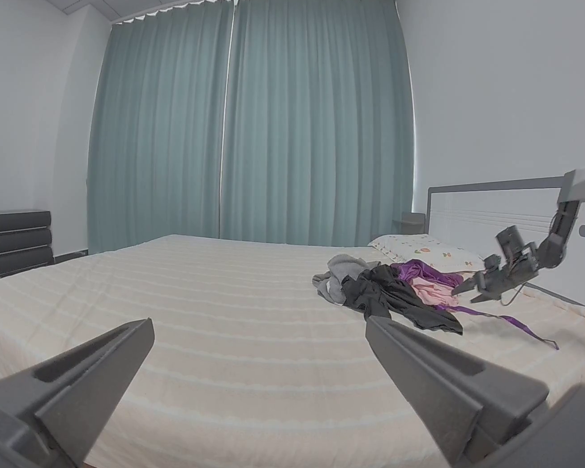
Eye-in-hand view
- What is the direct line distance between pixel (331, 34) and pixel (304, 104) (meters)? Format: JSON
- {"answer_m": 0.79}
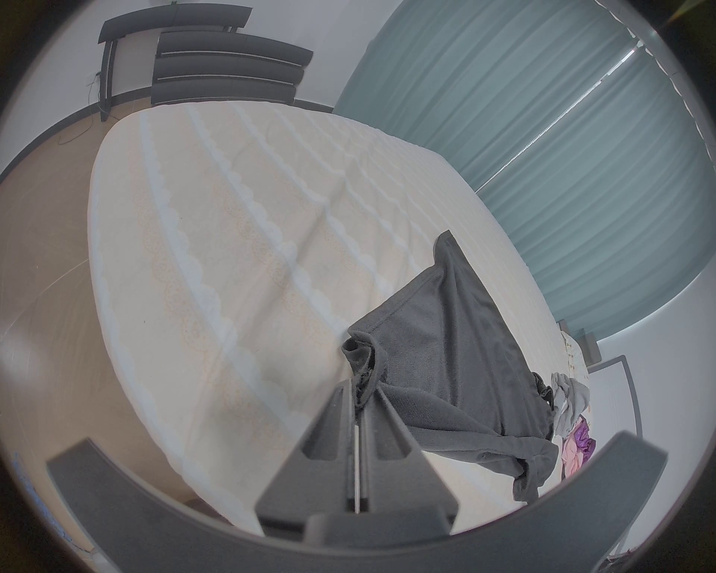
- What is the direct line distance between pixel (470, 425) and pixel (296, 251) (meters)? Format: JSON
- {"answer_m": 0.26}
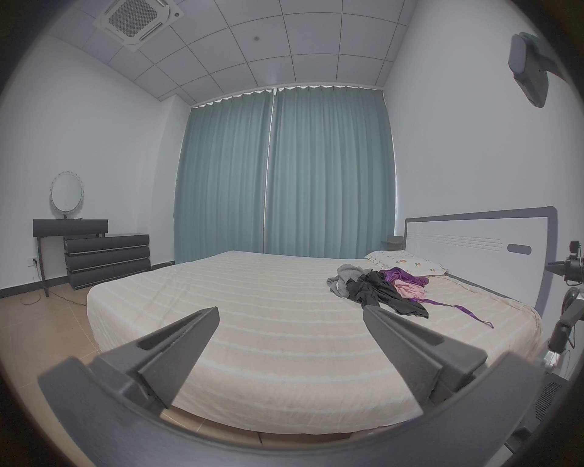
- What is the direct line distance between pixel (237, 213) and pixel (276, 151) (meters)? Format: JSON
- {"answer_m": 0.99}
